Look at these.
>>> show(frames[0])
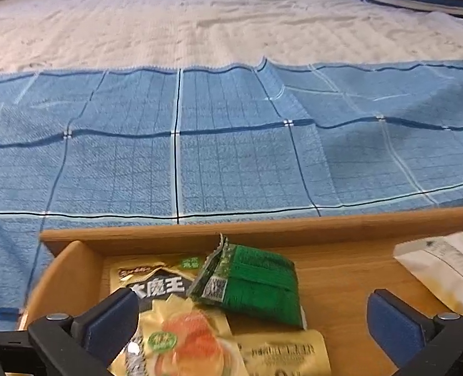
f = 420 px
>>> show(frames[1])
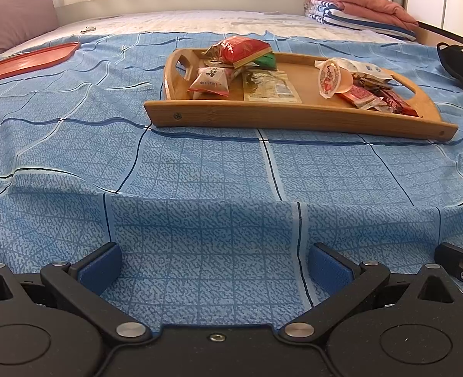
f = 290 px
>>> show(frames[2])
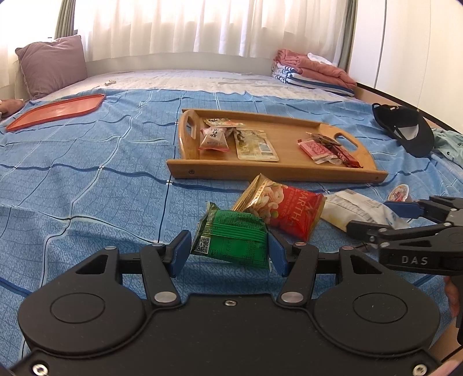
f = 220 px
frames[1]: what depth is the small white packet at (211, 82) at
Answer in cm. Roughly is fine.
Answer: 30 cm
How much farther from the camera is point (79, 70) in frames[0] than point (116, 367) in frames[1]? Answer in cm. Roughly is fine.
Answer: 51 cm
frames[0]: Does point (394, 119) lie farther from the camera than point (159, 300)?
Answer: Yes
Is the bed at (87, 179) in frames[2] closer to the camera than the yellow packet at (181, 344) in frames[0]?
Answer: No
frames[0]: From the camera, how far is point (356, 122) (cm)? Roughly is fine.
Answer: 40 cm
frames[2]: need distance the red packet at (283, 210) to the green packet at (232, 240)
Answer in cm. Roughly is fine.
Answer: 8 cm
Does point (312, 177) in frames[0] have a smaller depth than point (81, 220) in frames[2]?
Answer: No
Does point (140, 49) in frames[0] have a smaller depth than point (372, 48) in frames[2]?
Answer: Yes
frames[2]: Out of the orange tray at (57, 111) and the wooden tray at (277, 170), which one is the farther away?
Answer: The orange tray
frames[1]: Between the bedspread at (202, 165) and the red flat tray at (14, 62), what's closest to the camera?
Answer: The bedspread
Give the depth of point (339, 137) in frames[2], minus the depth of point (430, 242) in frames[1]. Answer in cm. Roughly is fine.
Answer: 31 cm
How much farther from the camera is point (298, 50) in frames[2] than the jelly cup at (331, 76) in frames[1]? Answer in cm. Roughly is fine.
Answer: 118 cm
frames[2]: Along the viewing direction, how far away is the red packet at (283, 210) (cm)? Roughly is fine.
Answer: 20 cm
